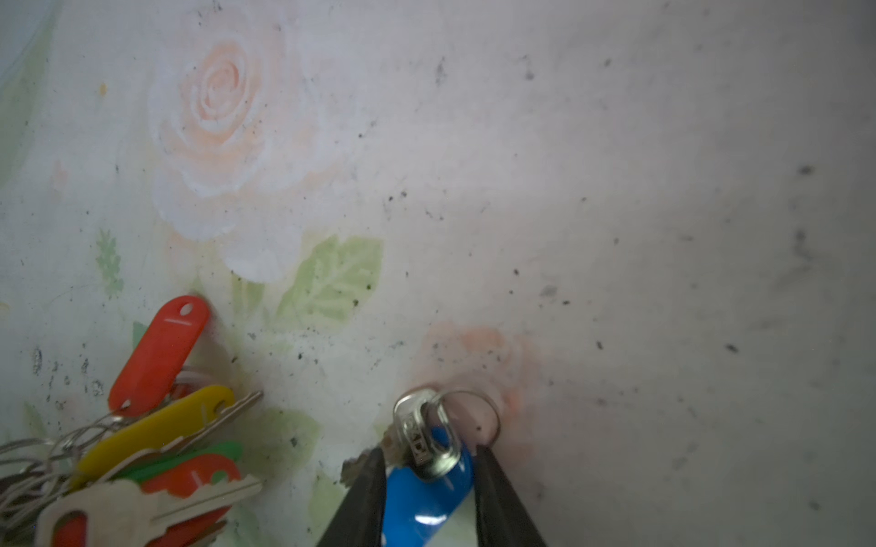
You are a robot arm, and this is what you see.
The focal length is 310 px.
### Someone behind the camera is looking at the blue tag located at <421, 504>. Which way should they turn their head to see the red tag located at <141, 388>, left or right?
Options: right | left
left

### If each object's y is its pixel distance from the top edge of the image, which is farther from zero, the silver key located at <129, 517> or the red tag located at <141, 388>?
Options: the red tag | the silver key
the silver key

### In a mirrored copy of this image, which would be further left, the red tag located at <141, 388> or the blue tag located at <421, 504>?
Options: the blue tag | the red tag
the blue tag

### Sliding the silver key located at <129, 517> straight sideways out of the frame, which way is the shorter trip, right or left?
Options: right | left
left

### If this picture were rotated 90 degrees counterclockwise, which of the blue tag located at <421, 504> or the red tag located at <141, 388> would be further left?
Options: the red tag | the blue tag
the red tag

